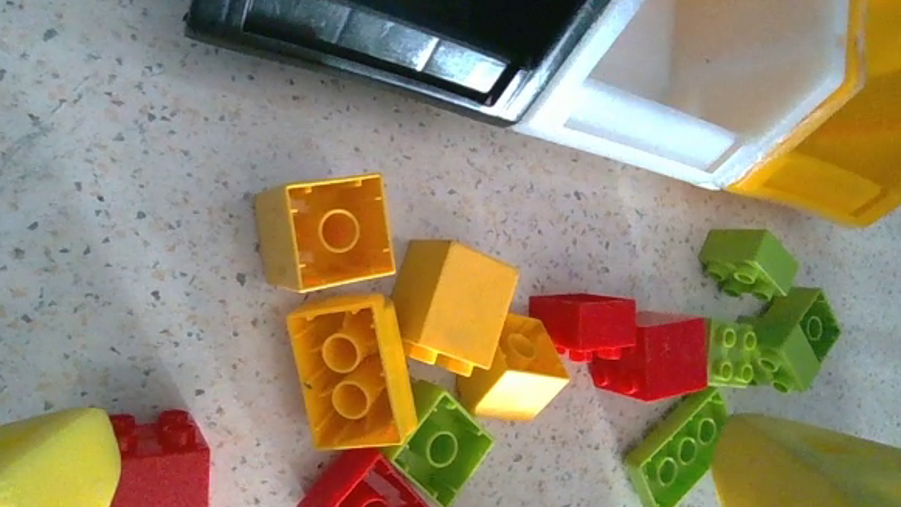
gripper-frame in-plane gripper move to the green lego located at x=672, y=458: right by 12.3 cm, then down by 15.7 cm
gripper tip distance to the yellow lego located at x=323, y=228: 10.1 cm
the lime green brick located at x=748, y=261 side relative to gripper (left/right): right
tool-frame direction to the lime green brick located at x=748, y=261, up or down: down
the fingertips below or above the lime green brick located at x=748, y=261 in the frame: below
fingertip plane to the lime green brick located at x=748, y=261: 18.4 cm
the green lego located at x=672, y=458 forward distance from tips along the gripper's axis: 13.7 cm
